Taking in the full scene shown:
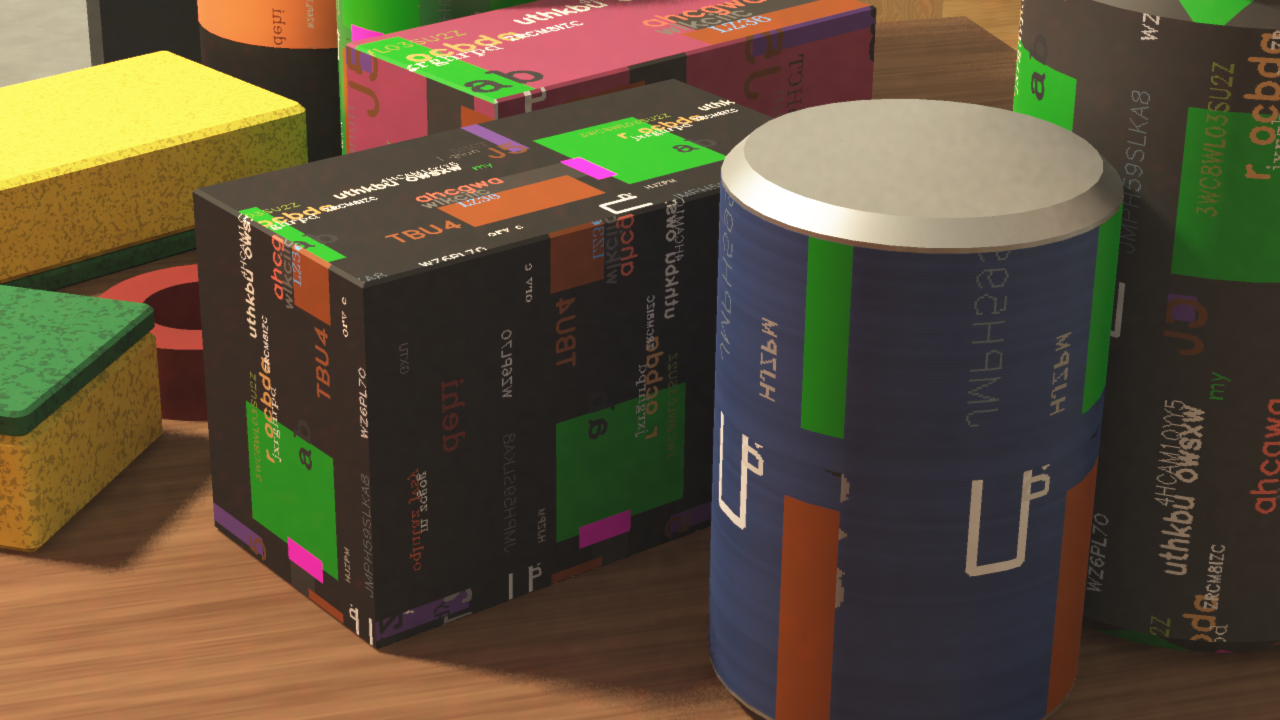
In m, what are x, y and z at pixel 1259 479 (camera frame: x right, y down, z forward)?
(0.122, 0.023, 0.483)

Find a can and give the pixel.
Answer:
(907, 410)

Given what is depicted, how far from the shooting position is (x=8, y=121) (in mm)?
697

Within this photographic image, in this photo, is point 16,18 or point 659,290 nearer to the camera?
point 659,290

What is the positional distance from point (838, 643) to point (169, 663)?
138mm

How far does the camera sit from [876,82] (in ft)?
2.805

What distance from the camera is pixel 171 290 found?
24.77 inches

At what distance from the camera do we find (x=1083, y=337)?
0.442m

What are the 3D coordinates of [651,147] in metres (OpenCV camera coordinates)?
(0.003, -0.047, 0.543)

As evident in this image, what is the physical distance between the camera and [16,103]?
712 millimetres

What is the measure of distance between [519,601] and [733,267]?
0.108 meters

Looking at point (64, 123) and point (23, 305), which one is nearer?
point (23, 305)

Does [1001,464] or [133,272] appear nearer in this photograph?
[1001,464]

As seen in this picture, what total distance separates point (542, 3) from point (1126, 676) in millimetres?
263

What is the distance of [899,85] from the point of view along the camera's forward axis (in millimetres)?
852

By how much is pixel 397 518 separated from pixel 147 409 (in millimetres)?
111

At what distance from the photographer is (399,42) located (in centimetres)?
62.9

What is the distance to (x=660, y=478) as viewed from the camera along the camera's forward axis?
537mm
